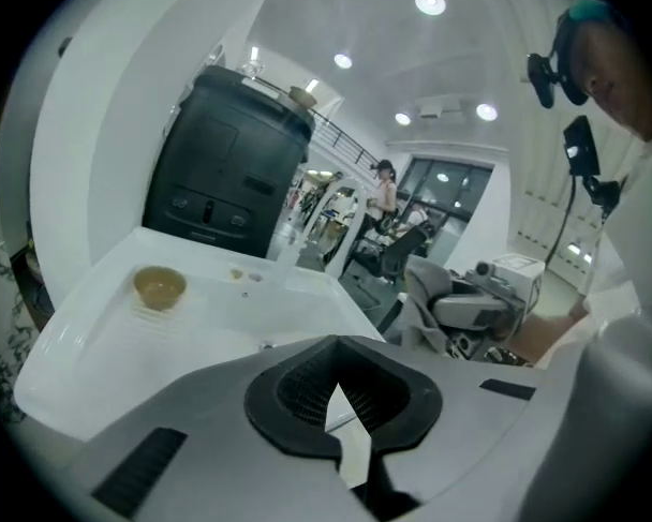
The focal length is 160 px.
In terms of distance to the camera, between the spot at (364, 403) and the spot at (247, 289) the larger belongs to the spot at (247, 289).
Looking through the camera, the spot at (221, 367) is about six centimetres away.
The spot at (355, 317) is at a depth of fifty-three centimetres.
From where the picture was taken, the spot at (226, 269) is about forty-three centimetres away.
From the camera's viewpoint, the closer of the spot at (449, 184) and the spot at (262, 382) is the spot at (262, 382).
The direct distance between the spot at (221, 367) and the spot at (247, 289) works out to forty-two centimetres.
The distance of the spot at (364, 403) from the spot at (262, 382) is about six centimetres.
